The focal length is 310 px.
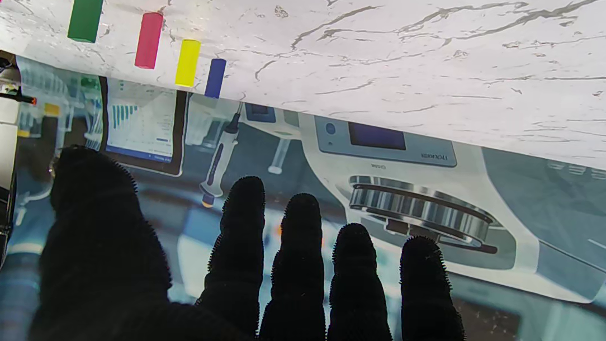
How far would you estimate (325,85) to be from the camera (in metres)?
0.35

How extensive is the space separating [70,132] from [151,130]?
0.34 meters

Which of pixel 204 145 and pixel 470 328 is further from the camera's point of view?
pixel 204 145

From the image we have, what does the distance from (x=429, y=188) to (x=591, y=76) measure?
51.5 cm

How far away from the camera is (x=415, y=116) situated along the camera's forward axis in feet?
1.26

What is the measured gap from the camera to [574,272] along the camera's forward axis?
1.847 ft

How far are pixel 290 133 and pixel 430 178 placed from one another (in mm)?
350

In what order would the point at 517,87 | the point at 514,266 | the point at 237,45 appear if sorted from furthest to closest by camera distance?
the point at 514,266 > the point at 237,45 > the point at 517,87

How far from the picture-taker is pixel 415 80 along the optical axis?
253 millimetres

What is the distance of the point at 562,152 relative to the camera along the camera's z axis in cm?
37.8

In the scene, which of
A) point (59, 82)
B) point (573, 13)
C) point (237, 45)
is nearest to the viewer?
point (573, 13)

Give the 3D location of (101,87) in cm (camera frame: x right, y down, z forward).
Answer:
(-66.6, -27.4, 100.8)

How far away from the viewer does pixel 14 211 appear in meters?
1.01

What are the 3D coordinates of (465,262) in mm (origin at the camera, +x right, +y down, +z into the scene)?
(337, 190, 625)

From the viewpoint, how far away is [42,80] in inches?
38.35

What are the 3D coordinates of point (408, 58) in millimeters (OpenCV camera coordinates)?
(73, -77, 213)

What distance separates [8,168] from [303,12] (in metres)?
5.20

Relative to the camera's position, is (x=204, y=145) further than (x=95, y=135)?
No

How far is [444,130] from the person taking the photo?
422 millimetres

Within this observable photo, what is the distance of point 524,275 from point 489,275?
61 millimetres

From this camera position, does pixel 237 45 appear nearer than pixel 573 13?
No

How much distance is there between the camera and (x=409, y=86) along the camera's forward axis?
273 mm

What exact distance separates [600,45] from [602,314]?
66.0 cm
